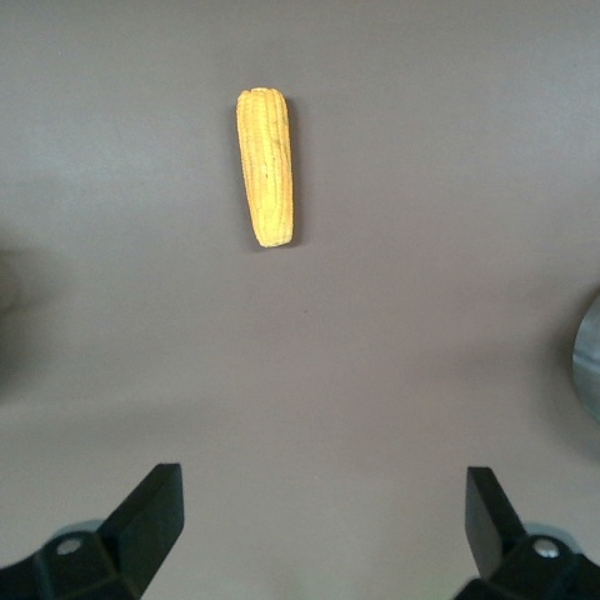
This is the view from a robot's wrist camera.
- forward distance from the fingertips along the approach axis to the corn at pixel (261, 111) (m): 0.326
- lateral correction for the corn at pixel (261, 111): left
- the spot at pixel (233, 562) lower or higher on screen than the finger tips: lower
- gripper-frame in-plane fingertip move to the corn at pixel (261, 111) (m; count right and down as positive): [-0.081, -0.206]
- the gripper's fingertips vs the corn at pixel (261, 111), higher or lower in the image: lower
